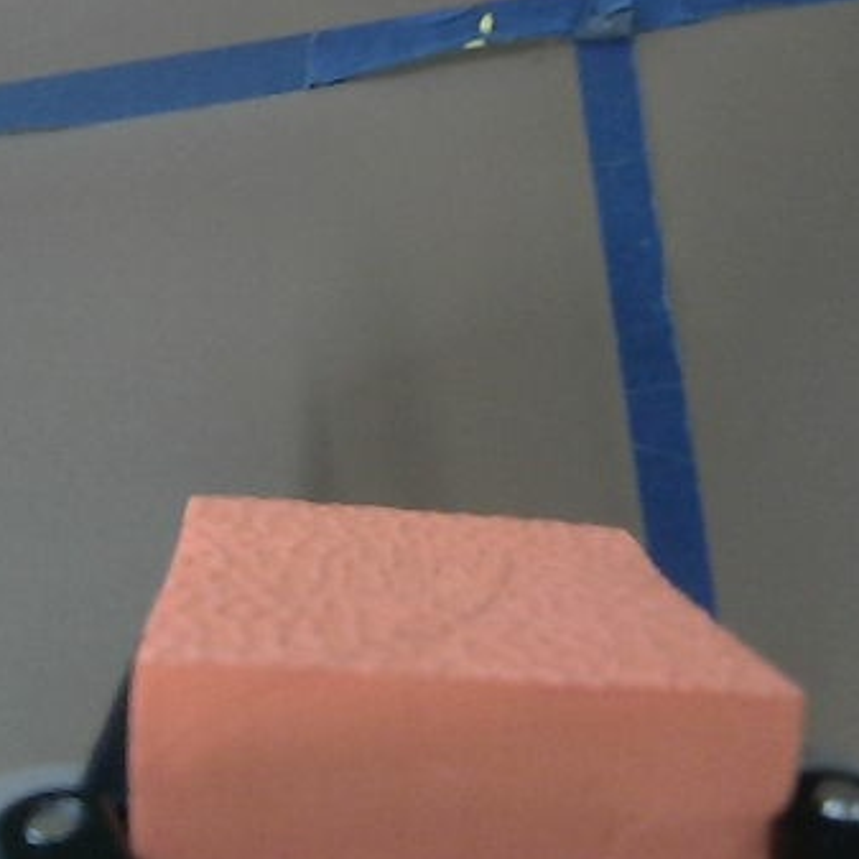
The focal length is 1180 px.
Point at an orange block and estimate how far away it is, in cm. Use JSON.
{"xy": [378, 689], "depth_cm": 10.3}
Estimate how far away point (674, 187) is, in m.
0.197
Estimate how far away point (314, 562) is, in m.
0.132
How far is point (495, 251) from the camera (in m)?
0.200
